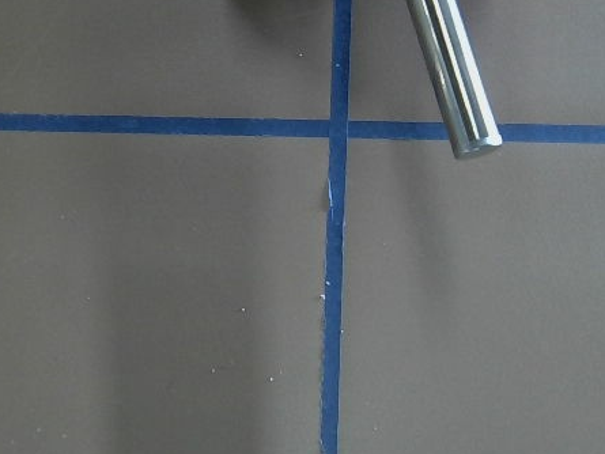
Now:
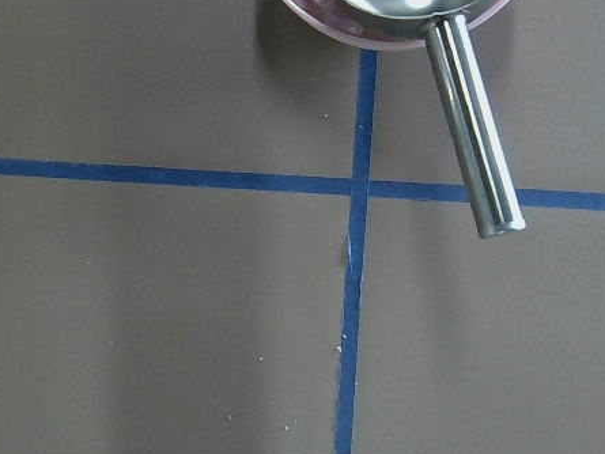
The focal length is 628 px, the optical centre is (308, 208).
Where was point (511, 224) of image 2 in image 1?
[487, 140]
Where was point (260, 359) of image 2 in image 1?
[242, 310]
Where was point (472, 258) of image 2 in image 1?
[457, 198]
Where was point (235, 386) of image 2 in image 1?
[218, 338]
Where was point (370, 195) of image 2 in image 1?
[349, 136]
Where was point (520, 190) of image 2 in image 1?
[503, 123]
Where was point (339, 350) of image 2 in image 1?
[322, 297]
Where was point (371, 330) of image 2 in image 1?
[355, 276]
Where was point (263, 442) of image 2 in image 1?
[248, 394]
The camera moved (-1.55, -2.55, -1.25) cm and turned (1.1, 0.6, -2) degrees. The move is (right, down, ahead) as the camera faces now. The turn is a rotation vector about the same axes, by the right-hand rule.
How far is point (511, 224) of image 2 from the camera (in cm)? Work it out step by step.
In image 1: (487, 140)
Lens distortion: small
Corrected for the turn = (487, 140) rotated by (-1.1, -0.6, 2) degrees = (482, 158)
Shift in y = 158 - 224 = -66 px
Pixels from centre = 158 - 208 = -50 px
Depth = (focal length * move down - pixels from centre * move ahead) / shift = (628 * (-2.55) - (-50) * (-1.25)) / (-66) = (-1601.4 - 62.5) / (-66) = -1663.9 / (-66) = 25.2 cm
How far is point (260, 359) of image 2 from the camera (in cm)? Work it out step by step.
In image 1: (242, 310)
Lens distortion: small
Corrected for the turn = (242, 310) rotated by (-1.1, -0.6, 2) degrees = (231, 320)
Shift in y = 320 - 359 = -39 px
Pixels from centre = 320 - 208 = 112 px
Depth = (focal length * move down - pixels from centre * move ahead) / shift = (628 * (-2.55) - 112 * (-1.25)) / (-39) = (-1601.4 - (-140)) / (-39) = -1461.4 / (-39) = 37.5 cm
